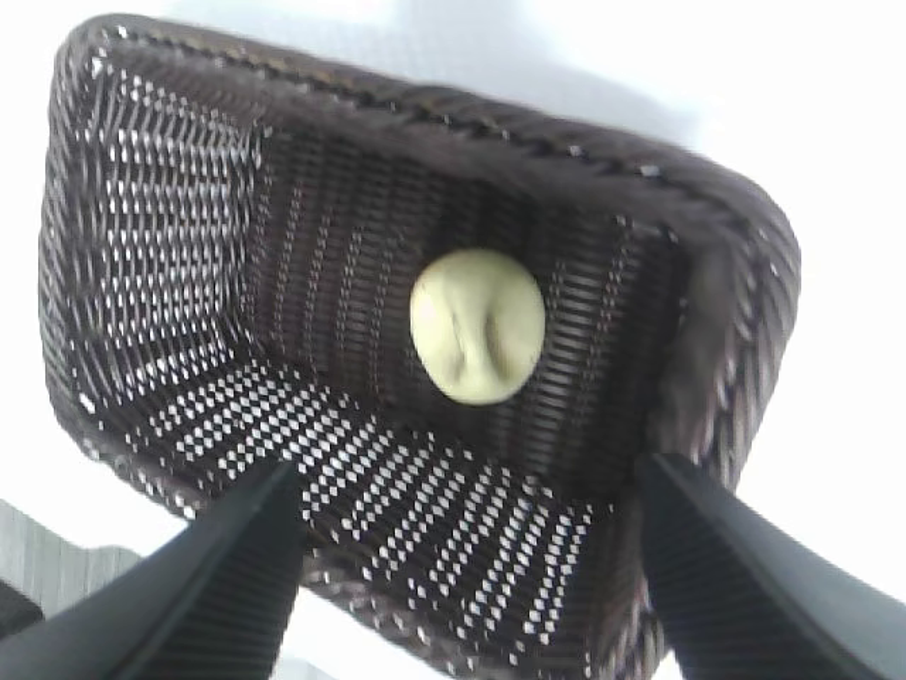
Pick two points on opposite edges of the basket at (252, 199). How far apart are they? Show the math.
Real size ~ 18.5 cm
Edge pixels: (325, 597), (450, 89)
Size in the image = sqrt((450 - 325)**2 + (597 - 89)**2) = 523 px
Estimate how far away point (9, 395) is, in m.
0.491
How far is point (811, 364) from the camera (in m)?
0.292
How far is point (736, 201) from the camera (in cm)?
19.0
